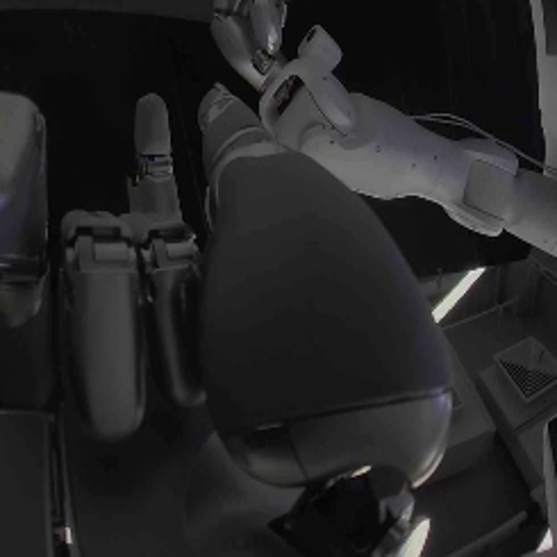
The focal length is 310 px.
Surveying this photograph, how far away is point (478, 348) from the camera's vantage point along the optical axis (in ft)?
8.543

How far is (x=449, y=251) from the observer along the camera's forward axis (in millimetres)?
1362

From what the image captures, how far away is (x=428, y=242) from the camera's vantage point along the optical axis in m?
1.347

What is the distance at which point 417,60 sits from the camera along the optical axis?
1.083m

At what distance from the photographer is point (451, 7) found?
0.997 m

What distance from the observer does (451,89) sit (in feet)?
3.705

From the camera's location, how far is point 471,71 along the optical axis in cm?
109.6

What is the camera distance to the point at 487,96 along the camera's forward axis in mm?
1130

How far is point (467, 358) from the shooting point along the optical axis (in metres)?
2.575
